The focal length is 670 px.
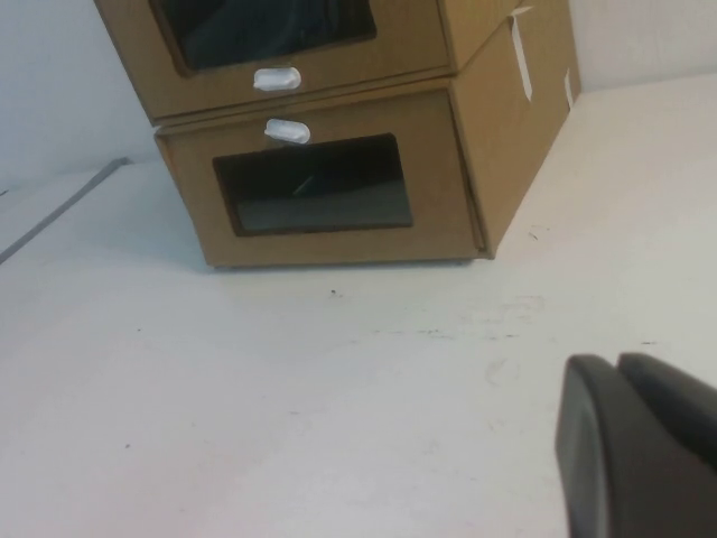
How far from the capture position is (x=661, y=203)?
46.9 cm

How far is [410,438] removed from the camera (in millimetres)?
340

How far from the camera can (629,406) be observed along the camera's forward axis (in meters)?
0.085

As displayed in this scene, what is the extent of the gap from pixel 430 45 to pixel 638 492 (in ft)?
1.258

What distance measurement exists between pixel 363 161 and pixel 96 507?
27.0 cm

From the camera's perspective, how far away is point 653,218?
45.4 cm

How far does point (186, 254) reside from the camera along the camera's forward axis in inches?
24.88

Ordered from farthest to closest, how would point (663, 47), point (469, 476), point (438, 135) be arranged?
point (663, 47) > point (438, 135) > point (469, 476)

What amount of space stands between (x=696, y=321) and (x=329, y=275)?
0.255 metres

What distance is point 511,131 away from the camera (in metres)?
0.485

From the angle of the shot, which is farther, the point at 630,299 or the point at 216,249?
the point at 216,249

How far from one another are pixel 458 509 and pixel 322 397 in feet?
0.385

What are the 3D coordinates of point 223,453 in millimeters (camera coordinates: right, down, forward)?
(-69, 97, 372)

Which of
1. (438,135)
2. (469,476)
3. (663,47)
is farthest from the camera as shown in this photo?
(663,47)

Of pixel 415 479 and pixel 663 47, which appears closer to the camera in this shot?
pixel 415 479

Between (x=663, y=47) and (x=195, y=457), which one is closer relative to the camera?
(x=195, y=457)

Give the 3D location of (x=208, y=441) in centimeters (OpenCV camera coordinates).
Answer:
(-7.9, 9.3, 38.3)

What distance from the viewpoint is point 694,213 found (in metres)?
0.446

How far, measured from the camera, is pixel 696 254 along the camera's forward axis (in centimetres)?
40.5

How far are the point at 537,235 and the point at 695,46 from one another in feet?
0.917

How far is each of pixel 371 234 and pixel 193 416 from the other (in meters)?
0.182

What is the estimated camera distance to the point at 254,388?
0.414 m

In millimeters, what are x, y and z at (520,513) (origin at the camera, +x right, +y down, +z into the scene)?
(71, 99, 285)
